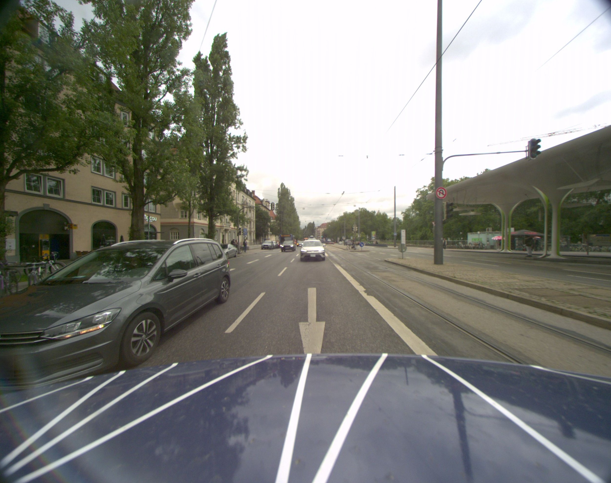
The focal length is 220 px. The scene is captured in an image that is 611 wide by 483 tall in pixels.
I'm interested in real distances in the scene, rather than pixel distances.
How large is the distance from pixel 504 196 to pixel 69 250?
4327 cm

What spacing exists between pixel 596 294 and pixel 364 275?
6.43m

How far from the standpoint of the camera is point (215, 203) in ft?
90.8

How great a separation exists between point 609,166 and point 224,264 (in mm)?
24032

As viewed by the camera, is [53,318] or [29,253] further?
[29,253]

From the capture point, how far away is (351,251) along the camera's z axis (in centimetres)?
2652

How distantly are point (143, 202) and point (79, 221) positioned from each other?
833cm

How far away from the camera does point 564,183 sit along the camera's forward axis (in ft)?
51.2

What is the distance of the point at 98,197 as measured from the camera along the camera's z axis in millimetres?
22097

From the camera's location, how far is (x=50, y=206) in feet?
59.0

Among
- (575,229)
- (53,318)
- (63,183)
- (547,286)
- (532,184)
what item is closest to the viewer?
(53,318)

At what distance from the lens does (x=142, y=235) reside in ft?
57.7

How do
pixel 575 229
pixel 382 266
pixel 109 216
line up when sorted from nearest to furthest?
pixel 382 266 → pixel 109 216 → pixel 575 229

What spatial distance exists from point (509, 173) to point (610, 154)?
477 centimetres

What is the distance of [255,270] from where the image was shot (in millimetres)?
12855

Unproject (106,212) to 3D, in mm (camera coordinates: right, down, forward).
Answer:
(-19836, -2840, 22750)

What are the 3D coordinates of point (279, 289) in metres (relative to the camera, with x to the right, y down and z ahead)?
(-0.88, 1.63, 7.65)

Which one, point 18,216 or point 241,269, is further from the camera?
point 18,216

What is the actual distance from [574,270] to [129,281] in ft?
62.4

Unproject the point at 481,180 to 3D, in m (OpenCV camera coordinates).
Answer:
(13.84, -4.76, 17.32)

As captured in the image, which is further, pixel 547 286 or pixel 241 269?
pixel 241 269

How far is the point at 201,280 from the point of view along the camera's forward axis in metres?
4.65

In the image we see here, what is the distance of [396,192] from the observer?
42.9 m
